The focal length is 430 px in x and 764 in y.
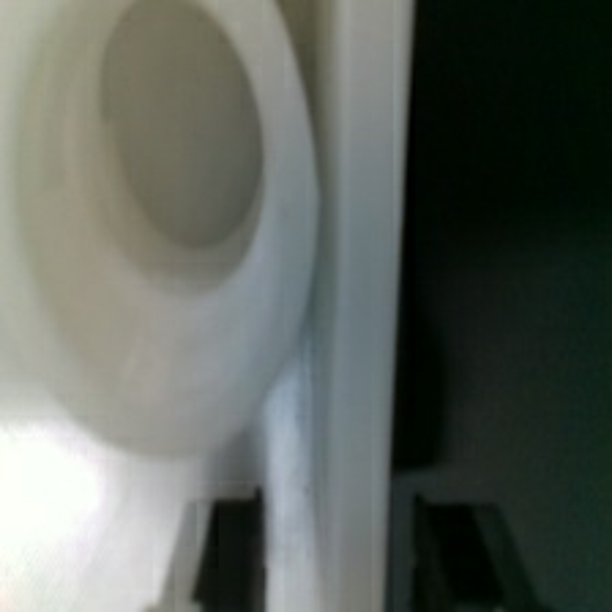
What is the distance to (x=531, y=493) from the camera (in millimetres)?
105

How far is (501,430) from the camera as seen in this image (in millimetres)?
101
